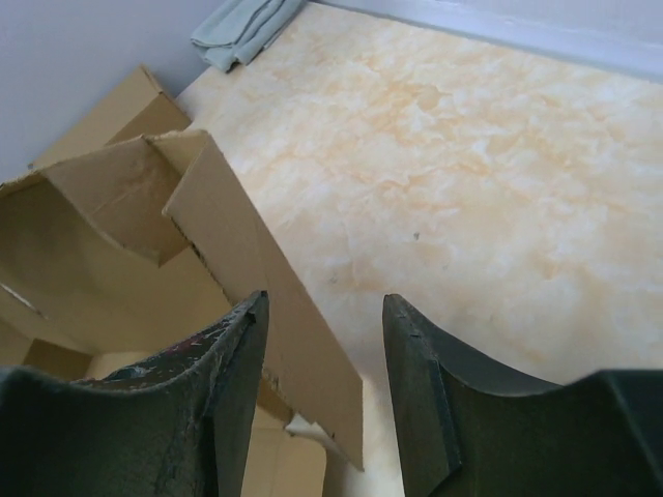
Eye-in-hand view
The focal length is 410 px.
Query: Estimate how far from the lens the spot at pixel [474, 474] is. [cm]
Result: 6.4
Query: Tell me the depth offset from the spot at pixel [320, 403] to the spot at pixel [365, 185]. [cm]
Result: 16.6
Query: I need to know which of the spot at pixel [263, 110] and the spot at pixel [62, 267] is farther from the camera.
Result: spot at pixel [263, 110]
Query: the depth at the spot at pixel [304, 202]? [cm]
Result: 39.2
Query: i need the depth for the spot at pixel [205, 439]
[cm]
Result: 7.5
